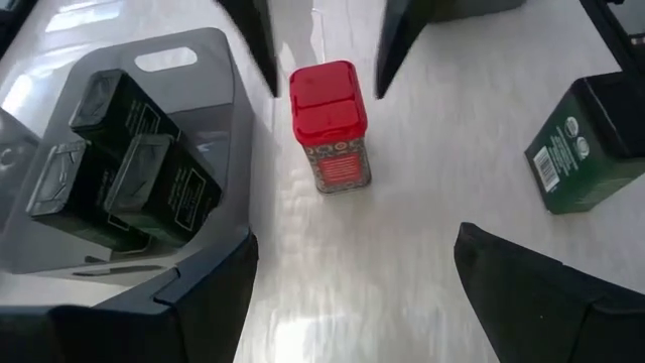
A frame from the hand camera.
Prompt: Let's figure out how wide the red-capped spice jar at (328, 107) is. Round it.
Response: Probably around 4 cm.

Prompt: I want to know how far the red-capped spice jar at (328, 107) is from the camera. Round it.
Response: Roughly 20 cm from the viewpoint.

